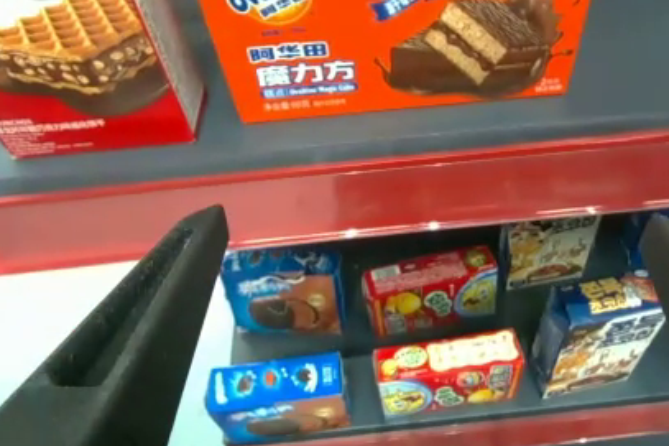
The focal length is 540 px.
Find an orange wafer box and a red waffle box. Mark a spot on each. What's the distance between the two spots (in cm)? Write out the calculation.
Orange wafer box: pixel (392, 32), depth ≈ 26.8 cm
Red waffle box: pixel (53, 40), depth ≈ 24.8 cm
Gap across the image ≈ 15.8 cm
Depth gap = 26.8 − 24.8 = 2.0 cm
Total distance = √(gap across the image² + depth gap²) = √(15.8² + 2.0²) = 15.9 cm
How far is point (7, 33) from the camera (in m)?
0.244
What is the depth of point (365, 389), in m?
0.652
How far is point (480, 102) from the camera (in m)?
0.312
